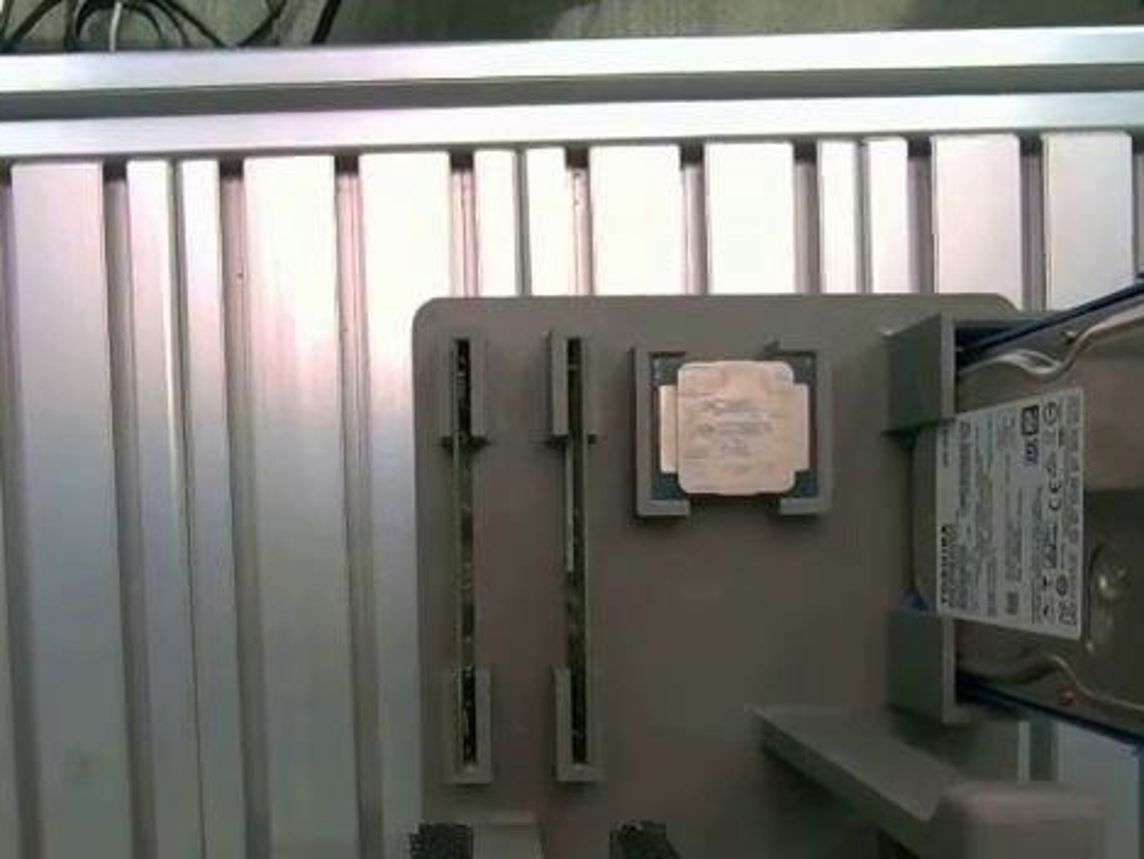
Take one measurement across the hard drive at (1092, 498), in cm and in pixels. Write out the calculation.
True size ≈ 10.1 cm
Opposite edges: (1092, 311), (1092, 726)
Size in the image = 726 - 311 = 415 px
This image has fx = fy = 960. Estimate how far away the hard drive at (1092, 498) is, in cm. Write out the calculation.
Distance from the camera = focal length · true size / size in the image = 960 · 10.1 / 415 = 23.4 cm
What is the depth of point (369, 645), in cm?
33.5
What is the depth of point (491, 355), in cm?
32.4
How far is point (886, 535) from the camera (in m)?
0.326
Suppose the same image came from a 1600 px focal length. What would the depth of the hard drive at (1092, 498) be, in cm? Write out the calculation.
Distance from the camera = focal length · true size / size in the image = 1600 · 10.1 / 415 = 38.9 cm
